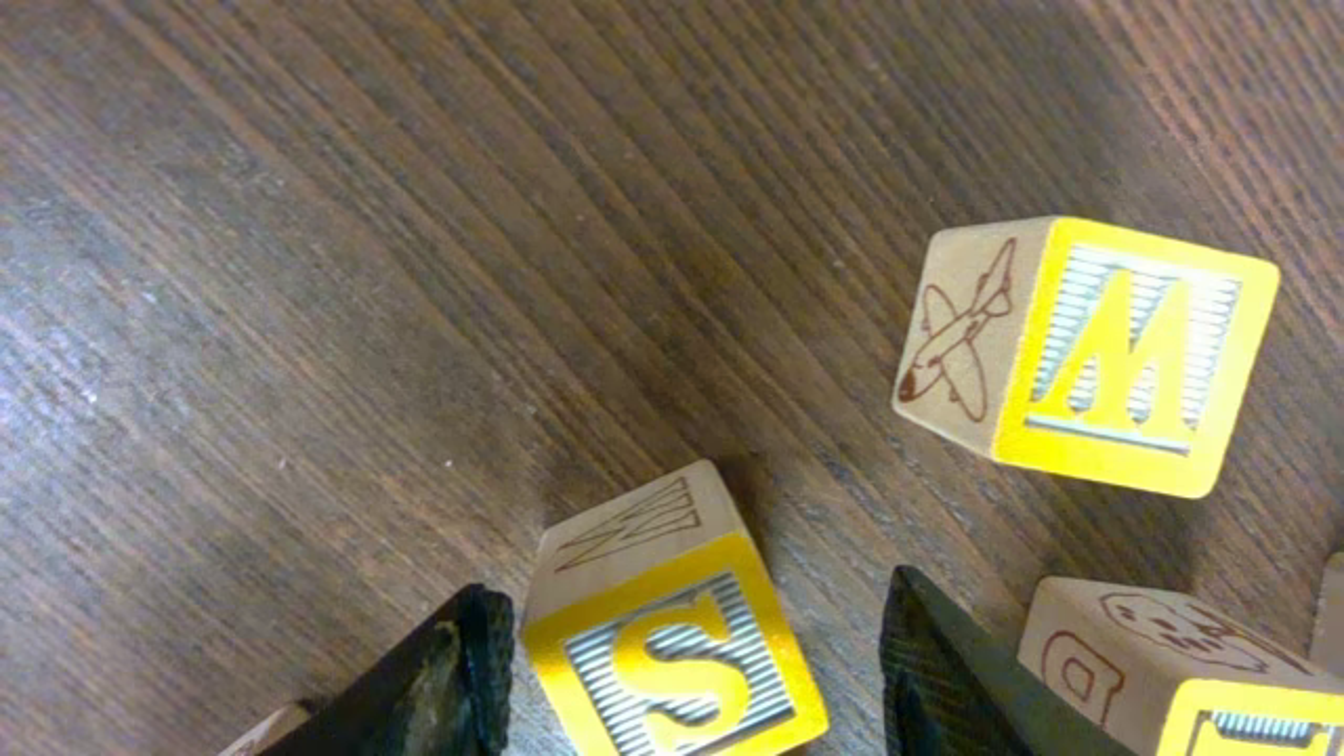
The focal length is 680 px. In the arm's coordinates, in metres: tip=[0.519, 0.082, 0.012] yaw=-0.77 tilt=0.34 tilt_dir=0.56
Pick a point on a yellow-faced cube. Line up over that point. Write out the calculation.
Yellow-faced cube: pixel (660, 643)
Where the gripper would land: (666, 620)
Gap right in the picture ≈ -0.002 m
Gap up in the picture ≈ 0.004 m
Picture right, in the arm's axes = (cos(yaw), sin(yaw)) = (cos(-0.77), sin(-0.77)) = (0.718, -0.696)
Picture up, in the arm's axes = (-sin(yaw), cos(yaw)) = (0.696, 0.718)
Move = gap right × picture right + gap up × picture up = -0.002 × (0.718, -0.696) + 0.004 × (0.696, 0.718) = (0.001, 0.004) m
New position = tip + move = (0.519, 0.082) + (0.001, 0.004) = (0.520, 0.086) m
Distance to move = √(0.001² + 0.004²) = 0.004 m
Lined up already (within 0.02 m)? 0.004 < 0.02, so yes
